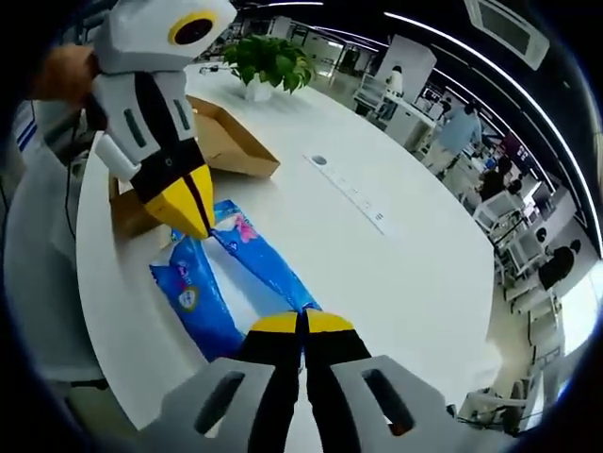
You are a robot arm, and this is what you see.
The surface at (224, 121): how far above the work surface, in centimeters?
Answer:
3.3 centimeters
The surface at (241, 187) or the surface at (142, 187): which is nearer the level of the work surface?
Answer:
The surface at (241, 187)
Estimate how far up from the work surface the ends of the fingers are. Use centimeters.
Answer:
14.3 centimeters
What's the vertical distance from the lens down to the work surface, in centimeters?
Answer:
26.9 centimeters
